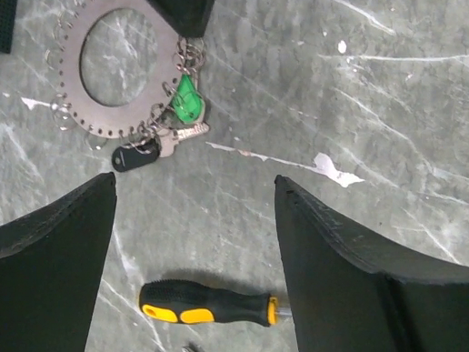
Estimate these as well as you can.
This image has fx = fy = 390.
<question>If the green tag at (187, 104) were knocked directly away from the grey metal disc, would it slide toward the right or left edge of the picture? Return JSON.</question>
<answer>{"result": "right"}</answer>
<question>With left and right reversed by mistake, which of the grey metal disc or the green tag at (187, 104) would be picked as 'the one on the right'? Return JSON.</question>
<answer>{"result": "the grey metal disc"}</answer>
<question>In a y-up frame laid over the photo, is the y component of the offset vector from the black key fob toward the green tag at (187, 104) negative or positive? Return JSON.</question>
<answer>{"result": "positive"}</answer>
